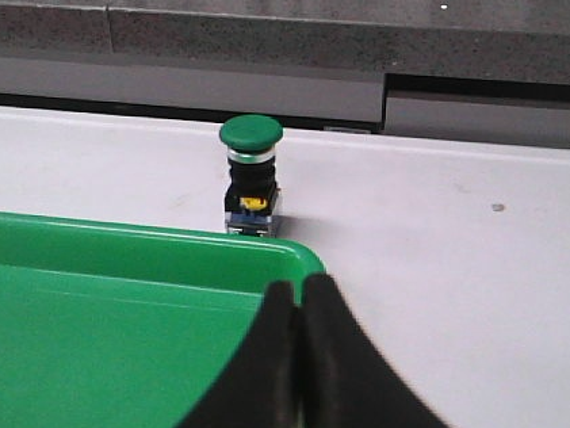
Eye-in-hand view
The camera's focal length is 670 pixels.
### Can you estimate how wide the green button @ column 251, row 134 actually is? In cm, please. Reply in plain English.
The real-world width of the green button @ column 251, row 134 is close to 3.7 centimetres.

